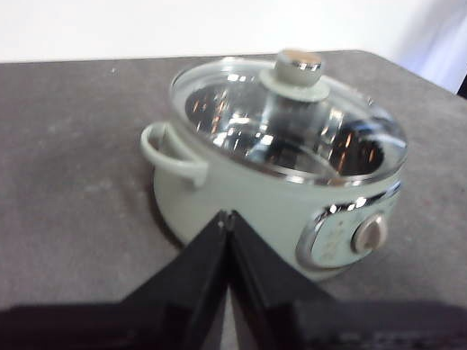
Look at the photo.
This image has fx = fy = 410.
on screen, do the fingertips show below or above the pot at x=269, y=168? below
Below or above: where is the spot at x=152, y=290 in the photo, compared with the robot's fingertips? below
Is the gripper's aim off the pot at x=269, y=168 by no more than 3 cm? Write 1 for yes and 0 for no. 0
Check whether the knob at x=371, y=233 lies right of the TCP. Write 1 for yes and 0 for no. 1
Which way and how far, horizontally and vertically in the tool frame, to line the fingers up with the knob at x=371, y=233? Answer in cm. 12.3 cm right / 12.6 cm down
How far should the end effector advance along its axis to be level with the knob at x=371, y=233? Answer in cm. ~19.8 cm
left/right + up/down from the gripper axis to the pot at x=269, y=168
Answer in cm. 3.2 cm right / 5.9 cm down
